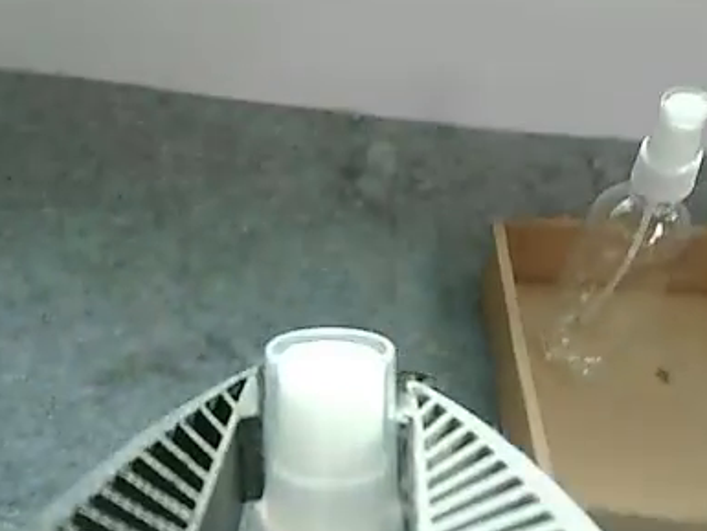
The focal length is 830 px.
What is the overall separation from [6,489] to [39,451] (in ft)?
0.067

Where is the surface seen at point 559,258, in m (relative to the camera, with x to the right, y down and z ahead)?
(0.103, -0.004, 0.426)

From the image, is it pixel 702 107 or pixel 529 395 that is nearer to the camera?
pixel 702 107

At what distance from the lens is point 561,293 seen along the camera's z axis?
413mm

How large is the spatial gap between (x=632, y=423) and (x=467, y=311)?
0.298 feet

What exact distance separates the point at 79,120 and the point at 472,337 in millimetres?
271

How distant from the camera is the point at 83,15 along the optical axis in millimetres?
495

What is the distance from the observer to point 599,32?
47.9 centimetres

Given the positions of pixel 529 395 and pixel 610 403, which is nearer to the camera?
pixel 529 395

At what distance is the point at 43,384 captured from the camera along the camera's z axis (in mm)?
364

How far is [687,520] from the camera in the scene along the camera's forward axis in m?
0.312

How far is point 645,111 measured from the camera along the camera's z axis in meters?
0.513

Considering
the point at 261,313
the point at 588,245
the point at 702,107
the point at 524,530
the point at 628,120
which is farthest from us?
the point at 628,120

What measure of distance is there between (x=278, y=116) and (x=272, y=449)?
1.351ft

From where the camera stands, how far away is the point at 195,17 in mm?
489

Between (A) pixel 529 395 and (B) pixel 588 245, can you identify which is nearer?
(A) pixel 529 395

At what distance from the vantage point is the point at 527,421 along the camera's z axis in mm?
331

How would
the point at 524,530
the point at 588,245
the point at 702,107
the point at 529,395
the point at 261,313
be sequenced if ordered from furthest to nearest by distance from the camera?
the point at 261,313 → the point at 588,245 → the point at 529,395 → the point at 702,107 → the point at 524,530

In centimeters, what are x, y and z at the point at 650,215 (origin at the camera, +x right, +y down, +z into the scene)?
(11.8, -2.0, 34.3)

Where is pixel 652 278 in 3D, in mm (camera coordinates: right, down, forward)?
(128, 6, 369)

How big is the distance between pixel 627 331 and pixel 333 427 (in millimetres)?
315

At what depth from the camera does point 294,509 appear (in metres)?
0.123

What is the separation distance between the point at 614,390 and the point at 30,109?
1.211ft
